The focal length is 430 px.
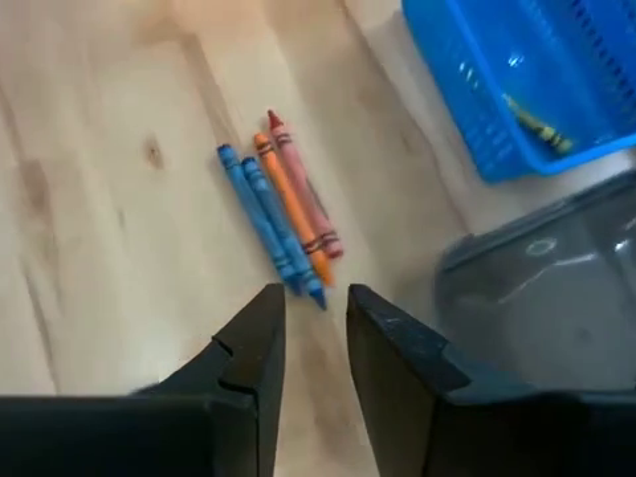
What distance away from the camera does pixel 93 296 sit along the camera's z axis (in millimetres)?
214

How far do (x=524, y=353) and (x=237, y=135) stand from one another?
0.628 ft

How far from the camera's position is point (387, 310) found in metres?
0.091

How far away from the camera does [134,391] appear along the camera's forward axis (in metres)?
0.206

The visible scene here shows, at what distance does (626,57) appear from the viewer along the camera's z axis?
247mm

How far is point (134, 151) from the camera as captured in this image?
0.767 ft

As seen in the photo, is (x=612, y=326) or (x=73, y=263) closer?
(x=73, y=263)

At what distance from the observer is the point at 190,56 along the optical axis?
0.822ft

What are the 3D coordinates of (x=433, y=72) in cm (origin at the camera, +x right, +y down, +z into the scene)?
(6.7, -9.8, 25.7)

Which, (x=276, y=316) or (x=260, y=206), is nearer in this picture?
(x=276, y=316)

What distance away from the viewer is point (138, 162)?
233 mm

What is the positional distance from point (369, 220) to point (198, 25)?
157 millimetres

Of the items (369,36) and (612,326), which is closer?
(612,326)

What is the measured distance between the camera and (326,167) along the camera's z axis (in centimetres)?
24.3

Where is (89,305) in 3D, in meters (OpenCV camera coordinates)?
(-0.117, 0.034, 0.213)

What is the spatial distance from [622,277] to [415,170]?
0.124 meters

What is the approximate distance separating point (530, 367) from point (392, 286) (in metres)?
0.080
